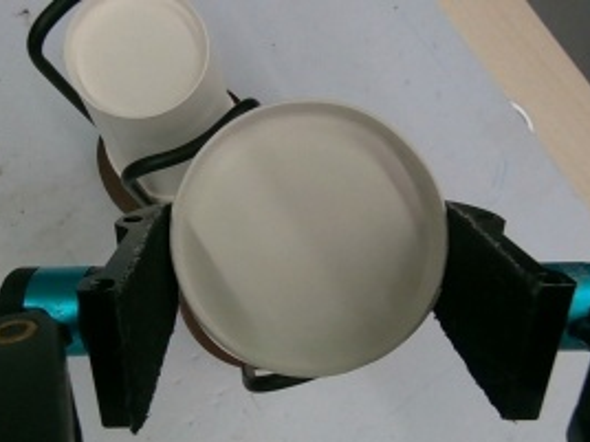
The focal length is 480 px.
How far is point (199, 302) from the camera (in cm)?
9.9
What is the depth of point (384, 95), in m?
0.33
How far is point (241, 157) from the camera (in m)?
0.10
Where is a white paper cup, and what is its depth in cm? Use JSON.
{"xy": [144, 75], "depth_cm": 17.7}
